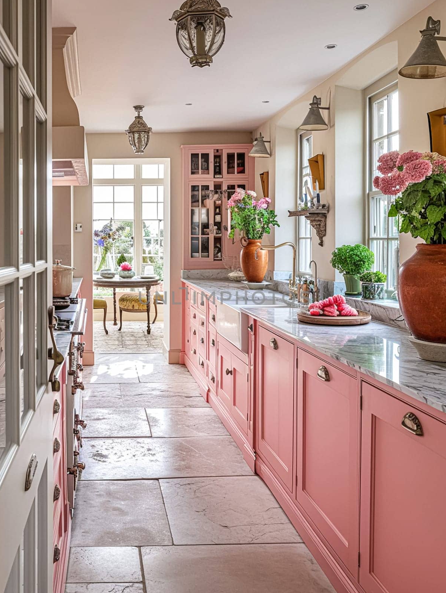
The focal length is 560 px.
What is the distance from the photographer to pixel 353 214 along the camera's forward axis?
3.90m

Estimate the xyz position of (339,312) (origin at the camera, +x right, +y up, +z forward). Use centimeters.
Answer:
(62, -8, 301)

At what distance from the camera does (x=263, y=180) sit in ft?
18.4

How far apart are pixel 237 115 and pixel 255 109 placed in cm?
34

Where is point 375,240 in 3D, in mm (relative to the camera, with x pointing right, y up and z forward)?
(1026, 376, 3779)

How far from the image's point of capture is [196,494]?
300 cm

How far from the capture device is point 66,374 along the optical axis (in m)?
2.39

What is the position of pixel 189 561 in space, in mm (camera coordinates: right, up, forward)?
(-138, -1103, 2341)

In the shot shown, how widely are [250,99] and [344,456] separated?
3.46m

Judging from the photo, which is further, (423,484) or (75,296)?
(75,296)

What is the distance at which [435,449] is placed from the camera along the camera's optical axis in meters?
1.46

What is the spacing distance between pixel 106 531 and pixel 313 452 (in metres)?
1.03

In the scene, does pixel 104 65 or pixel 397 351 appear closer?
pixel 397 351

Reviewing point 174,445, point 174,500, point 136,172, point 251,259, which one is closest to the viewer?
point 174,500

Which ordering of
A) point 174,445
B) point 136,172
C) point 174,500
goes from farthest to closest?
point 136,172 > point 174,445 > point 174,500

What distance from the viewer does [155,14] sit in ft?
9.59

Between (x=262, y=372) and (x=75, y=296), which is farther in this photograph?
(x=75, y=296)

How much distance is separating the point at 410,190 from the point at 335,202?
1.99 metres

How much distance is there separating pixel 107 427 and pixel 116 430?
109 mm

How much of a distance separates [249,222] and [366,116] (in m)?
1.52

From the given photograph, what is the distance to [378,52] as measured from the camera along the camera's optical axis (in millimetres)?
3278

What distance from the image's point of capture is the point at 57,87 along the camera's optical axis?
10.8 feet

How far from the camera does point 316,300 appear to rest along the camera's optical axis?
11.2ft
